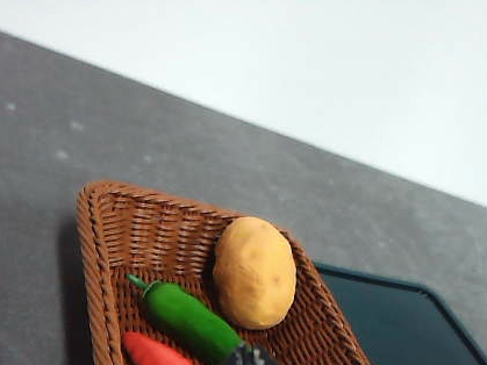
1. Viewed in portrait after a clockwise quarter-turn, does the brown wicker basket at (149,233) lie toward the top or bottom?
Top
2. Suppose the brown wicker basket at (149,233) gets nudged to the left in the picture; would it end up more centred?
No
